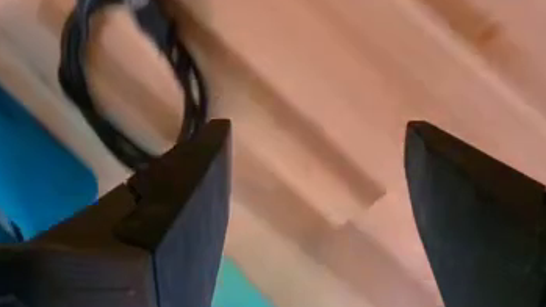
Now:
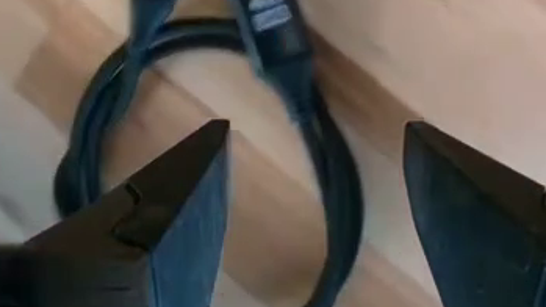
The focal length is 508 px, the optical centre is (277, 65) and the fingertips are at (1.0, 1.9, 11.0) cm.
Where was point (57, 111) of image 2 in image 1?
[56, 31]
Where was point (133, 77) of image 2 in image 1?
[85, 24]
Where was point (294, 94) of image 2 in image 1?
[158, 39]
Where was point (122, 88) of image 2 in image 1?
[81, 29]
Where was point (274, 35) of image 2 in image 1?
[143, 11]
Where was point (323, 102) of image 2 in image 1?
[177, 39]
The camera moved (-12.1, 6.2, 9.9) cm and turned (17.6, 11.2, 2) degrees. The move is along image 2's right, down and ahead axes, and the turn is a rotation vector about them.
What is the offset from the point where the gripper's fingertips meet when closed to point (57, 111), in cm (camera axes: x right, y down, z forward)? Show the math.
Match in image 1: (56, 31)
Lens distortion: small
Corrected for the turn = (56, 31) rotated by (-17.6, -11.2, -2) degrees = (-84, 206)
Shift in x = -84 - 57 = -141 px
Pixels from centre = -84 - 277 = -361 px
Depth = (focal length * move right - pixels from centre * move ahead) / shift = (508 * (-12.1) - (-361) * 9.9) / (-141) = (-6146.8 - (-3573.9)) / (-141) = -2572.9 / (-141) = 18.2 cm
Right of the camera = (x - centre x) * depth / focal length = (57 - 277) * 18.2 / 508 = -7.9 cm
Down from the camera = (y - centre y) * depth / focal length = (111 - 65) * 18.2 / 508 = 1.6 cm
From the fingertips = (right, down, depth) - fingertips = (-7.9, 1.6, 18.2) - (1.0, 1.9, 11.0) = (-8.9, -0.3, 7.2) cm
If I closed now, would that point be between the fingertips? no
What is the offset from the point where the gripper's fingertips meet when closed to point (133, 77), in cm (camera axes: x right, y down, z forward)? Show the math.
Match in image 1: (85, 24)
Lens distortion: small
Corrected for the turn = (85, 24) rotated by (-17.6, -11.2, -2) degrees = (-46, 196)
Shift in x = -46 - 133 = -179 px
Pixels from centre = -46 - 277 = -323 px
Depth = (focal length * move right - pixels from centre * move ahead) / shift = (508 * (-12.1) - (-323) * 9.9) / (-179) = (-6146.8 - (-3197.7)) / (-179) = -2949.1 / (-179) = 16.5 cm
Right of the camera = (x - centre x) * depth / focal length = (133 - 277) * 16.5 / 508 = -4.7 cm
Down from the camera = (y - centre y) * depth / focal length = (77 - 65) * 16.5 / 508 = 0.4 cm
From the fingertips = (right, down, depth) - fingertips = (-4.7, 0.4, 16.5) - (1.0, 1.9, 11.0) = (-5.7, -1.5, 5.5) cm
If I closed now, would that point be between the fingertips? no
